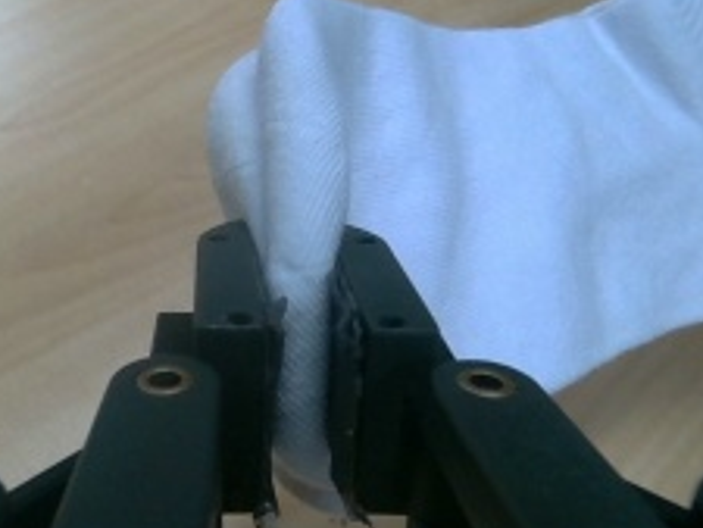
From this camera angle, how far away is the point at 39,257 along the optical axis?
0.644 ft

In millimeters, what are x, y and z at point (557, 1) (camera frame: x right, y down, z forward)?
(86, -112, 314)

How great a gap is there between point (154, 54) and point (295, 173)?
0.569ft

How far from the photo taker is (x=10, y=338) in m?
0.18

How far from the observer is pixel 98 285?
7.73 inches

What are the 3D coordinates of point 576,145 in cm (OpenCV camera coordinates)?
(4.6, -2.5, 15.2)

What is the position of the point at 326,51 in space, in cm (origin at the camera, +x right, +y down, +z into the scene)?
(-0.5, -3.7, 11.9)

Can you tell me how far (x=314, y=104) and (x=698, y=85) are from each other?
0.11 meters

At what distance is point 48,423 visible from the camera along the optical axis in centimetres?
17.1

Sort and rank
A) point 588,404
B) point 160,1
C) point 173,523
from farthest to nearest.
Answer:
point 160,1 → point 588,404 → point 173,523

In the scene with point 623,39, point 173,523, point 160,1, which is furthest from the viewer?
point 160,1

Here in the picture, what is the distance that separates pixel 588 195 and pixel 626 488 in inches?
3.76

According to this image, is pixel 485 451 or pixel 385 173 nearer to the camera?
pixel 485 451

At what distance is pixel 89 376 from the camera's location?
18.1 centimetres

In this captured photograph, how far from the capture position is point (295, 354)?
0.313 feet

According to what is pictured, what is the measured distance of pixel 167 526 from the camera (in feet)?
0.17

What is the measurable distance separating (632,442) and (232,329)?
0.536 feet

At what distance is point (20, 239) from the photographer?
198mm

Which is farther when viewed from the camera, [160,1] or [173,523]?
[160,1]

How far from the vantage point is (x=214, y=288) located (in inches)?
3.47

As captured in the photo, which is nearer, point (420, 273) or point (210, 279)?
point (210, 279)

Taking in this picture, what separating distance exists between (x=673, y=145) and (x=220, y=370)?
0.438 feet

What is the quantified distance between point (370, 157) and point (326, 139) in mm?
21
